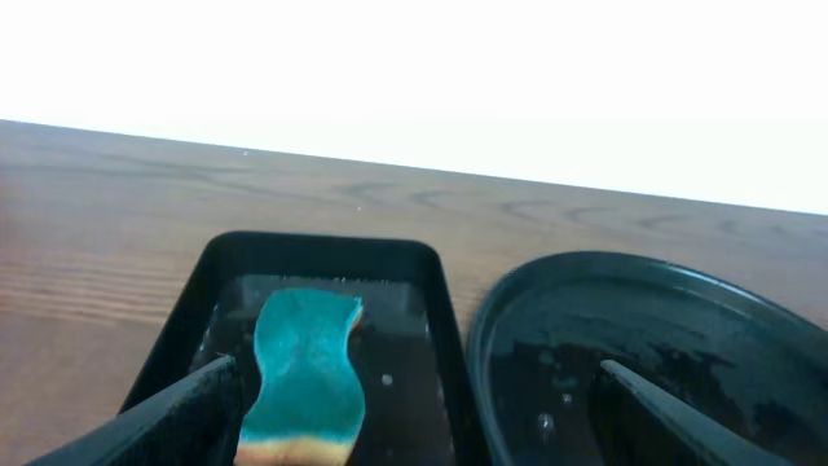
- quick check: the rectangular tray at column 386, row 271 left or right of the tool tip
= left
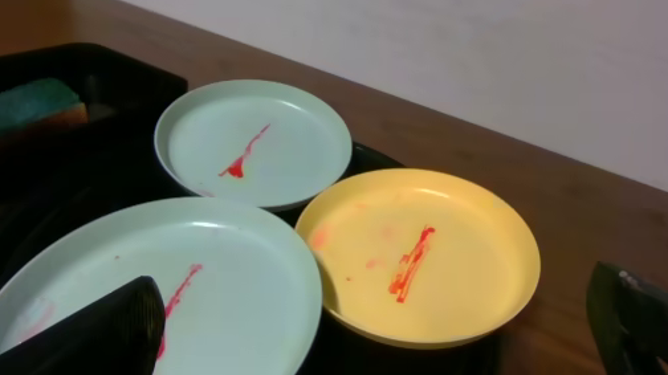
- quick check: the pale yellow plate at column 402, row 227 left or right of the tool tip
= right
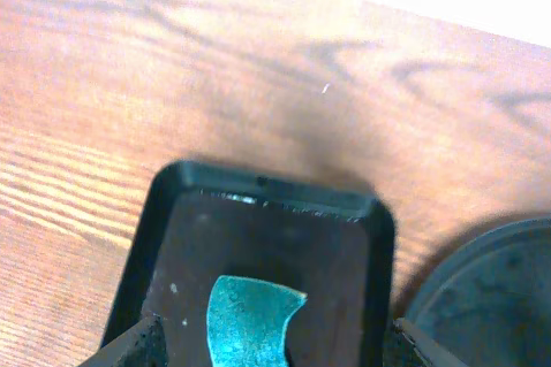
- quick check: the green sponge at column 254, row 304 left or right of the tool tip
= left
